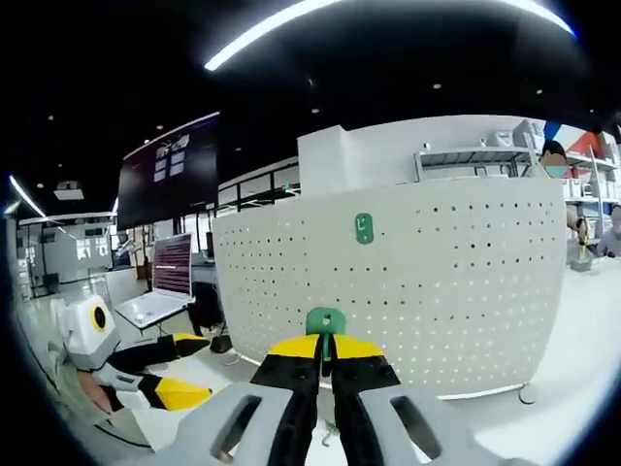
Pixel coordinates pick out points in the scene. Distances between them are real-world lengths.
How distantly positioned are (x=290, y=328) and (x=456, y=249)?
31.6 centimetres

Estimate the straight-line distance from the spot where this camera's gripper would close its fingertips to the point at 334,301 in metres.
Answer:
0.20

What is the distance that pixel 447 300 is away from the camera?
0.24 meters

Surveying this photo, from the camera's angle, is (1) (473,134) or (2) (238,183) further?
(2) (238,183)

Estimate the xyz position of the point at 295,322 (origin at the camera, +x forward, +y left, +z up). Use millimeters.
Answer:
(358, 47, -156)

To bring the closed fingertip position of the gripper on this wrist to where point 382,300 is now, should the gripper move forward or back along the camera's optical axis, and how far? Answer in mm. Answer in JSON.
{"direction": "forward", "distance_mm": 155}

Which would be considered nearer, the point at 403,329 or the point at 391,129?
the point at 403,329

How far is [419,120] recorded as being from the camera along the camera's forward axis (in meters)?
2.27

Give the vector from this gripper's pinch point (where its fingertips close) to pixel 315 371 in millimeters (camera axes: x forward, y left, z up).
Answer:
(-60, 13, 4)

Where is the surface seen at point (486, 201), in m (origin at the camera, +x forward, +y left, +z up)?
(0.206, -0.221, 0.050)

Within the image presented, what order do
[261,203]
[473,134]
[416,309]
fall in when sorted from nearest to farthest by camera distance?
[416,309] < [473,134] < [261,203]

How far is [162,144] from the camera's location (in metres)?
0.56

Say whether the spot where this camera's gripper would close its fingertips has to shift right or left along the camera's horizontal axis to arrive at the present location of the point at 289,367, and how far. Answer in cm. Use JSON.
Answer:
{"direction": "left", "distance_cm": 2.3}

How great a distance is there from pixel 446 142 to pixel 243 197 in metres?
4.22

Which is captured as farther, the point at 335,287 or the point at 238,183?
the point at 238,183

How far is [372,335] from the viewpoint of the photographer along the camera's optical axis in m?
0.29

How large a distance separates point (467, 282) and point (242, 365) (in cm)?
51.1

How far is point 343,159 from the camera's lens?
8.710 ft

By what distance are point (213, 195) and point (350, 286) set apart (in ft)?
1.62

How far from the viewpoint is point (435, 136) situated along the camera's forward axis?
220.0 cm

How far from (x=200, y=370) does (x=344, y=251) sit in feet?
1.52

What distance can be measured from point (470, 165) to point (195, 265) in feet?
13.01

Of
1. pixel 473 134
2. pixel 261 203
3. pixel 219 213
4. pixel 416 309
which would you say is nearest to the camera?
pixel 416 309

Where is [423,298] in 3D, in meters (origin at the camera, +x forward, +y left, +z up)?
(0.256, -0.144, -0.084)

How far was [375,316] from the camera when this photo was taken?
0.951 ft

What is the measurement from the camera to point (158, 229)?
10.821 ft

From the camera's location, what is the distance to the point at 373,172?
265.3cm
